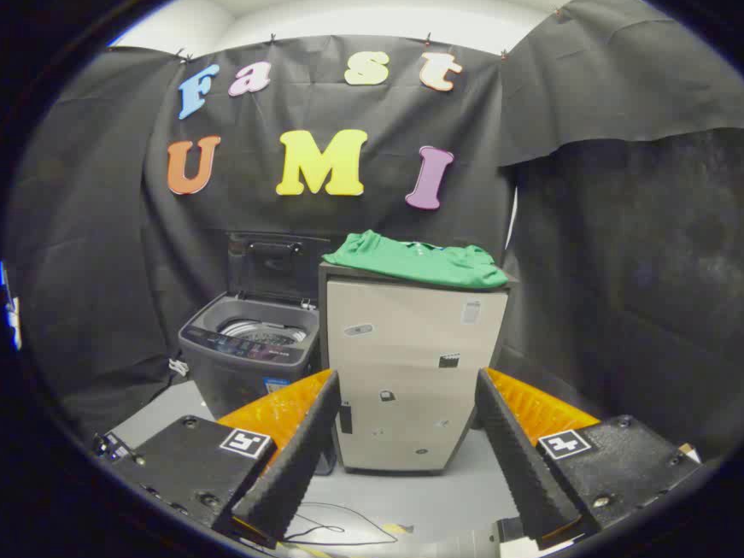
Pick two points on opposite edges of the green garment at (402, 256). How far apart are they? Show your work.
True span ≈ 32.4 cm
Opposite edges: (339, 247), (501, 271)
Span in the image = √((501 − 339)² + (271 − 247)²) = 164 px
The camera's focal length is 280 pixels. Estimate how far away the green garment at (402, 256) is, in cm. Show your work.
Distance = focal length × true span ÷ span in the image = 280 × 32.4 ÷ 164 = 55.3 cm
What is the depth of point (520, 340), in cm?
97.8
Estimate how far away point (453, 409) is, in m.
0.550
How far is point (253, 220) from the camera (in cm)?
97.3
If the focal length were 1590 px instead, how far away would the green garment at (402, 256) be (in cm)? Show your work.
Distance = focal length × true span ÷ span in the image = 1590 × 32.4 ÷ 164 = 314.1 cm
